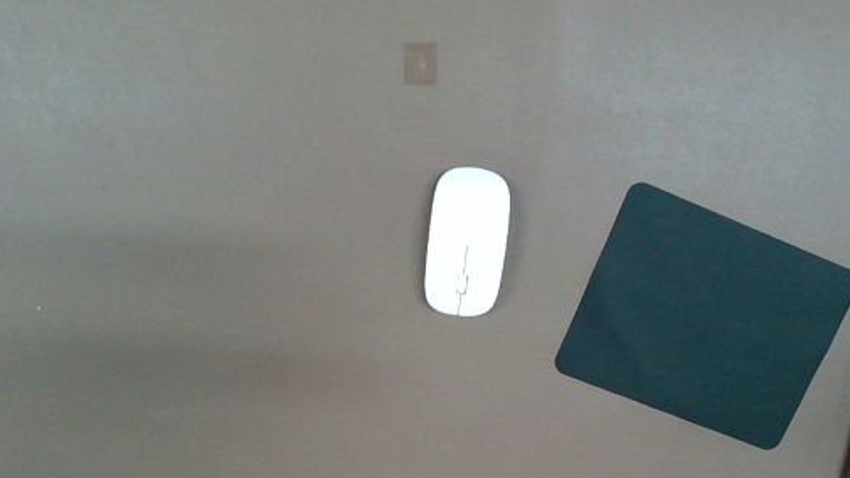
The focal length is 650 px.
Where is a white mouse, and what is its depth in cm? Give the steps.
Location: (470, 212)
Opposite edges: (459, 316), (475, 168)
Size in pixels = √((475 − 459)² + (316 − 168)²) = 149 px
Physical size ≈ 11.1 cm
Depth = focal length × physical size / size in pixels = 650 × 11.1 / 149 = 48.4 cm
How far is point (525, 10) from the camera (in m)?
0.472
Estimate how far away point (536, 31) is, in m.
0.475
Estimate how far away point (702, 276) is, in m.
0.515
